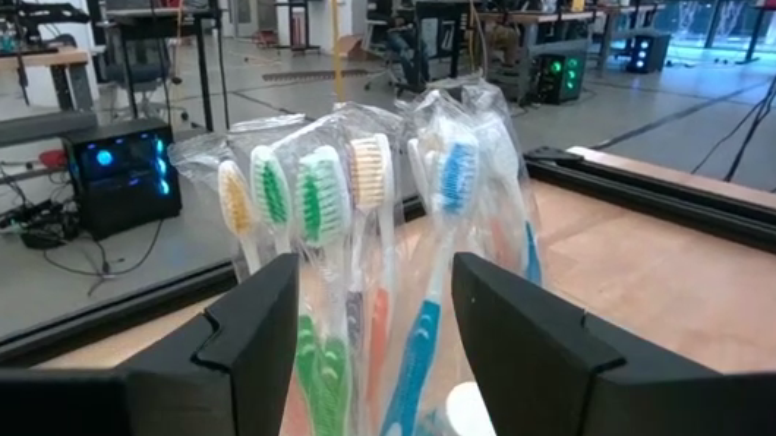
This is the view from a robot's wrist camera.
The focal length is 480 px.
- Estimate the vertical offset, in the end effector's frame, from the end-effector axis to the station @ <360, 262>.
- 32mm down.
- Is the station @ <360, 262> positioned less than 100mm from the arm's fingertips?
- Yes.
